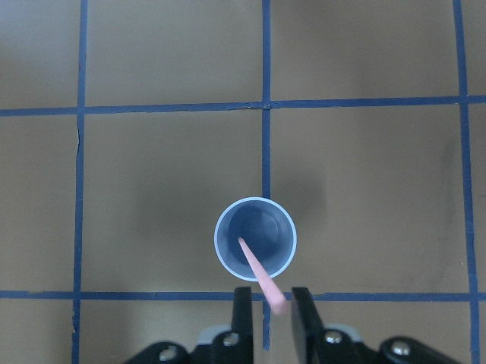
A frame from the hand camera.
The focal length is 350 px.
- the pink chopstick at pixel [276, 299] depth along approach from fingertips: 6.8 cm
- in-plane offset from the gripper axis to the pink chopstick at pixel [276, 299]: right: 0.8 cm, then down: 2.6 cm
